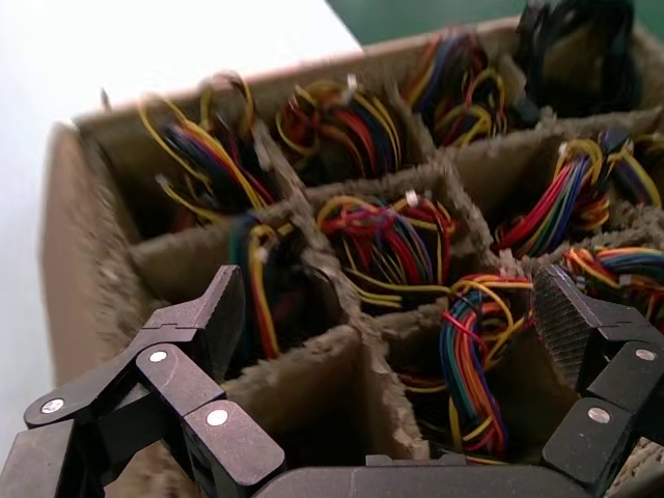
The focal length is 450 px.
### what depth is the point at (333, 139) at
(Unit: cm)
27.9 centimetres, roughly.

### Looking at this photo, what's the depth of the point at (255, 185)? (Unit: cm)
24.4 centimetres or so.

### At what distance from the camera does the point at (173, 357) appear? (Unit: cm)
It's roughly 10.1 centimetres from the lens.

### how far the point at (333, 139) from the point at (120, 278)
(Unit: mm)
Approximately 143 millimetres.

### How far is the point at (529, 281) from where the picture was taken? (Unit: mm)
Roughly 228 millimetres.

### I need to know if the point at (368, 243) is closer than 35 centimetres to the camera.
Yes.

